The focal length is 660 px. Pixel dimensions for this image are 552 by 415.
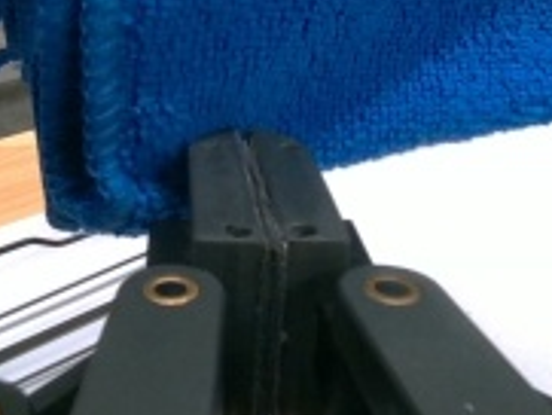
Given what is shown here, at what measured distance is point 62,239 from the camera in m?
0.376

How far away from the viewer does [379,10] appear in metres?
0.129

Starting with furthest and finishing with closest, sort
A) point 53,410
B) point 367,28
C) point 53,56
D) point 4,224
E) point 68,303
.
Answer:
point 4,224 → point 68,303 → point 367,28 → point 53,56 → point 53,410

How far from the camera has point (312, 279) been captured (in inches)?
3.18

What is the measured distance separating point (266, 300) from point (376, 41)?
0.071m

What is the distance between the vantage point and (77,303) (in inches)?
13.69

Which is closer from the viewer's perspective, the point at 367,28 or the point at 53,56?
the point at 53,56

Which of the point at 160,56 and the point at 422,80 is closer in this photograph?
the point at 160,56

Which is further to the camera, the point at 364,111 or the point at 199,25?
the point at 364,111

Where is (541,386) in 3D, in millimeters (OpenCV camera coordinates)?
(133, 90, 372)

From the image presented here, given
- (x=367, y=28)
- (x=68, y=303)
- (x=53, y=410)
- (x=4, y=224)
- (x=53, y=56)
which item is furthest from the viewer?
(x=4, y=224)

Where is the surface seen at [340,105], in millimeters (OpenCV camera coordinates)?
(12, -20, 130)

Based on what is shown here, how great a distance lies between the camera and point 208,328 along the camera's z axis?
0.065 m

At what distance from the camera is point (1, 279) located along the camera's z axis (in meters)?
0.350

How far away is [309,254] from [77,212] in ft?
0.203

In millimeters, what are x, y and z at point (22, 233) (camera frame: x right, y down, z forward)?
(-148, 16, 373)

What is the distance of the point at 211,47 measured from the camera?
11.7 centimetres

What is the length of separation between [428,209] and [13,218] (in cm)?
26.6

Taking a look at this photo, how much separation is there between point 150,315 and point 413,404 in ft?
0.083

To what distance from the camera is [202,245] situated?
78 millimetres

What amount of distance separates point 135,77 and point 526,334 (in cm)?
33.4

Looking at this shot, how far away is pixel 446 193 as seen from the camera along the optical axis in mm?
464
